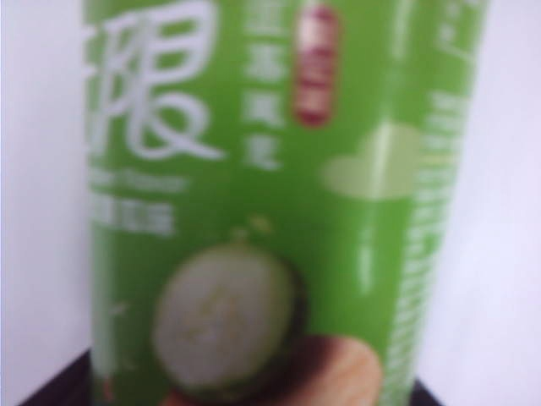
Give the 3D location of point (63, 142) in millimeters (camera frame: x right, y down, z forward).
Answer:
(-60, -17, 108)

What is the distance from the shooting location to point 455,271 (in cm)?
13.1

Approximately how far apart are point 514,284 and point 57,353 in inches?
6.07

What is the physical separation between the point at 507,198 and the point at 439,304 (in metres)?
0.042

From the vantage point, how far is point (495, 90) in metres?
0.118

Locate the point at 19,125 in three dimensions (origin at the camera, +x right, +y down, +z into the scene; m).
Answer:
(-0.071, -0.021, 0.105)

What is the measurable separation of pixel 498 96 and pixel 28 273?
0.152 meters

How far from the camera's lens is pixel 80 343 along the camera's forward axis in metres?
0.122

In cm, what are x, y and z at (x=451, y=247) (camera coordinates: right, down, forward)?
(5.8, 1.4, 12.8)

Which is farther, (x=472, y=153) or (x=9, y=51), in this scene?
(x=472, y=153)

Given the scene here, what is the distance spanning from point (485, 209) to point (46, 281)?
0.140 metres

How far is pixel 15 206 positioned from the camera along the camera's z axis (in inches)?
4.34

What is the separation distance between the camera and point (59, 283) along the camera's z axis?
4.60 inches

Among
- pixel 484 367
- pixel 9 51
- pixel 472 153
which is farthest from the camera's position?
pixel 484 367

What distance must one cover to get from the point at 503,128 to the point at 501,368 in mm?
88

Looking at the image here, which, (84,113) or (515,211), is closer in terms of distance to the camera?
(84,113)

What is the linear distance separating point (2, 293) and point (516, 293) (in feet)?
0.553

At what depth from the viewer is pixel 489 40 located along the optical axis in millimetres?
114

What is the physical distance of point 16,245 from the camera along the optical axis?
0.370ft

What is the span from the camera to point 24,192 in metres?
0.110

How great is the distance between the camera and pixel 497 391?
0.145 metres

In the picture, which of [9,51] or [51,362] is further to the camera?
[51,362]

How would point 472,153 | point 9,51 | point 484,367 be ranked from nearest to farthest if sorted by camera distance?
point 9,51, point 472,153, point 484,367
